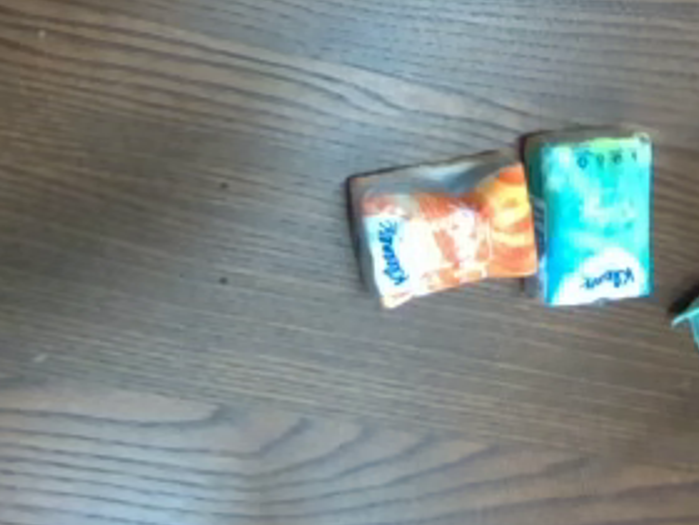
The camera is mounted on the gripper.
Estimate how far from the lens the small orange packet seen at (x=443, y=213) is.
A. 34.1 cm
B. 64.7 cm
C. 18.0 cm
A
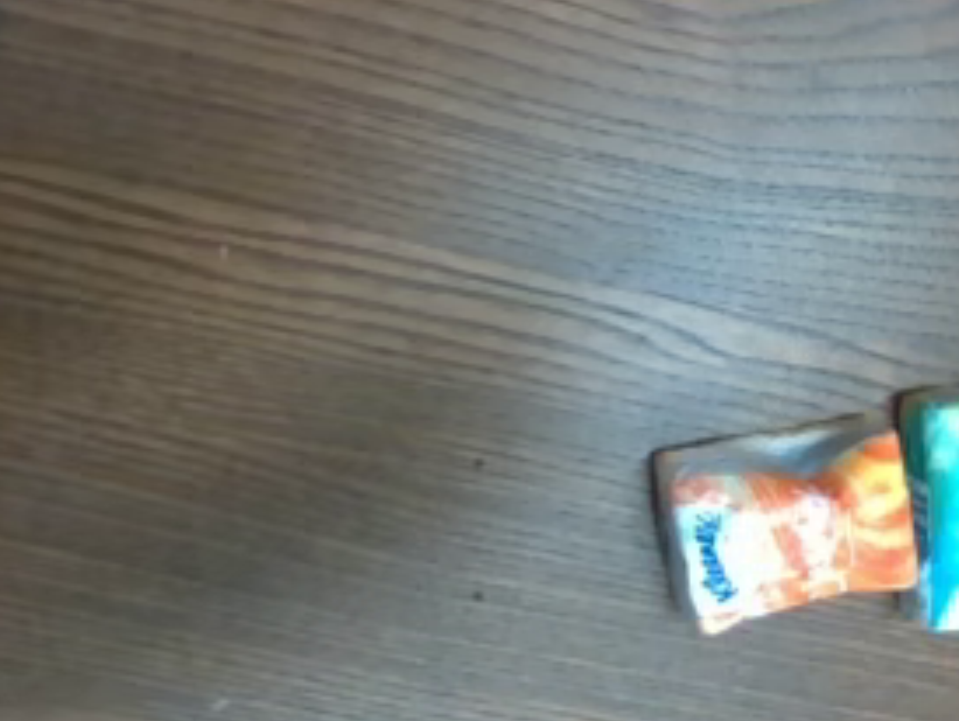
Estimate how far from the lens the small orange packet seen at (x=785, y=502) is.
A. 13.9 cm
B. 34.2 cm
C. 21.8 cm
B
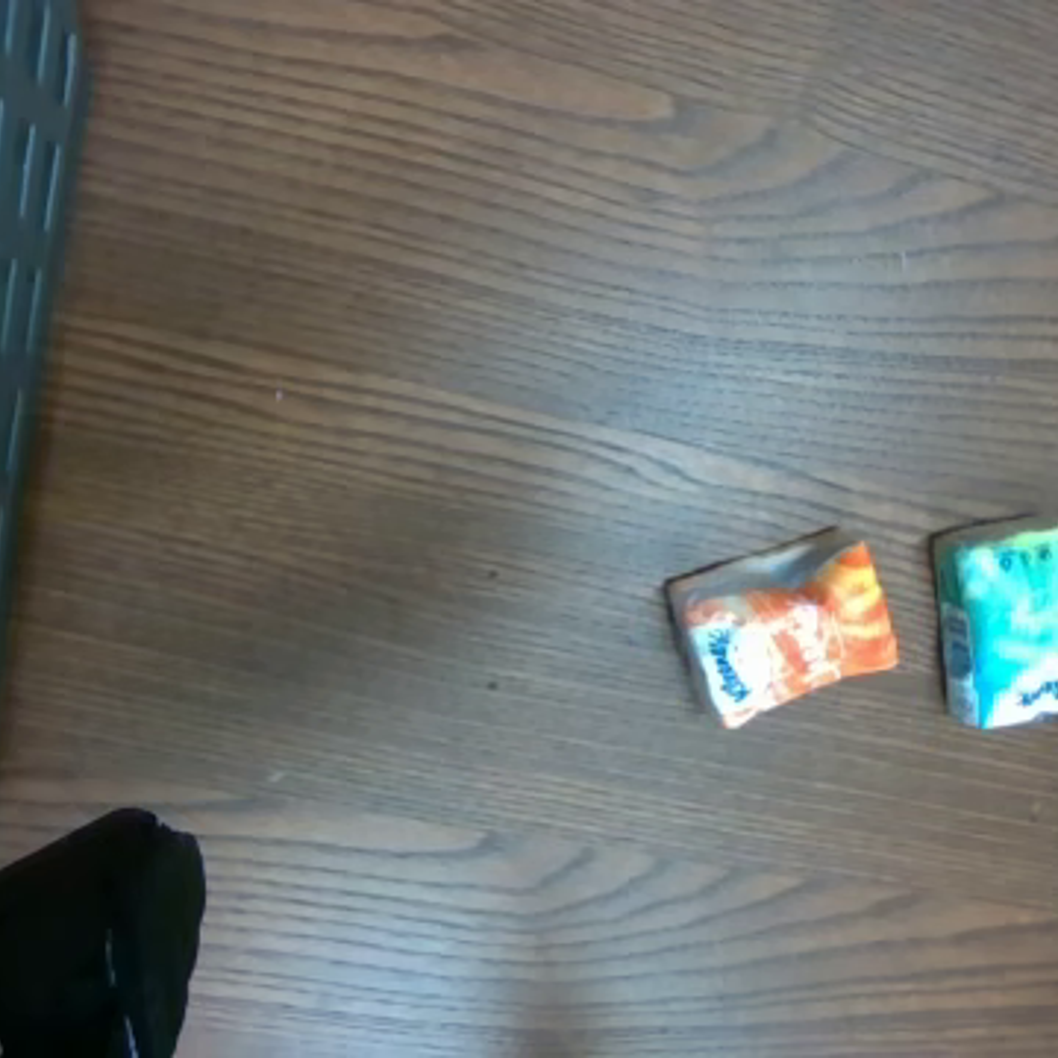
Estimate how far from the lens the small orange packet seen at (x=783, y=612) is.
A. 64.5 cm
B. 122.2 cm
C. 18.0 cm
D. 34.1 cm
D
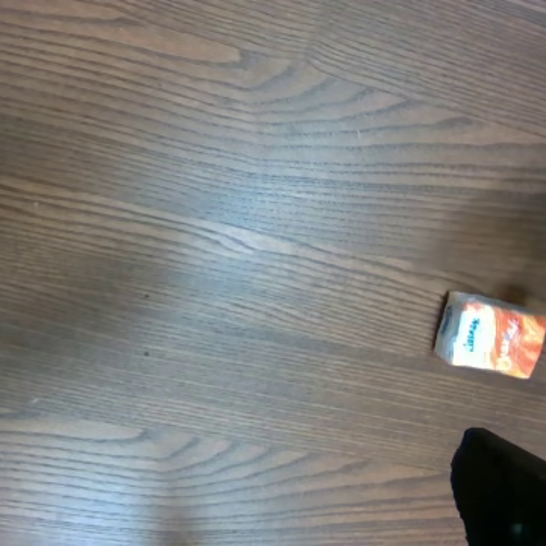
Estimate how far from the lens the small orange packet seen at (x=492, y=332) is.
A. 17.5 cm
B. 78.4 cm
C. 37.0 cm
C
